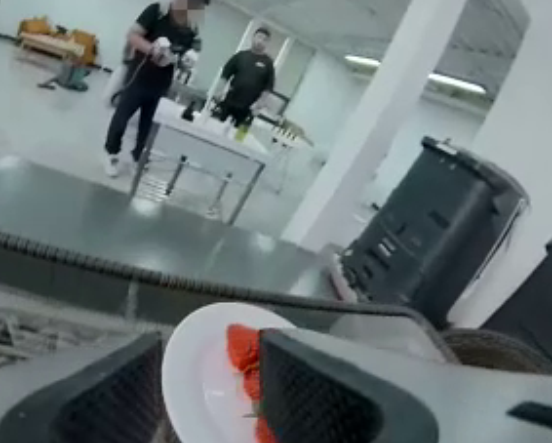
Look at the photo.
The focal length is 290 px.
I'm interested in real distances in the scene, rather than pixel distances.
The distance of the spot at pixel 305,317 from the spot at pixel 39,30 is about 20.3 feet.
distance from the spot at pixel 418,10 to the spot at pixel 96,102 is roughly 11.9 feet
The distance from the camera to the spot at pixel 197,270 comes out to 4.2 feet.
